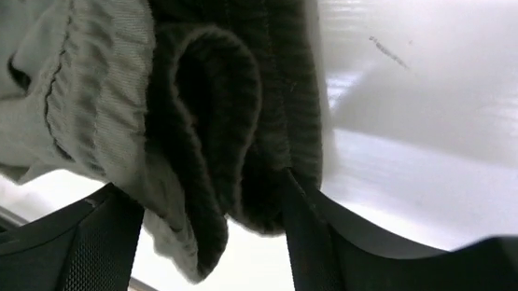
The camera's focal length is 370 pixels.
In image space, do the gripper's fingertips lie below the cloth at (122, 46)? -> yes
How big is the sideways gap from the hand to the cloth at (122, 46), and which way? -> 0.026m left
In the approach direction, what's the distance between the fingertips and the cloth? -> 0.008m
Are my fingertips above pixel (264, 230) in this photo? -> yes
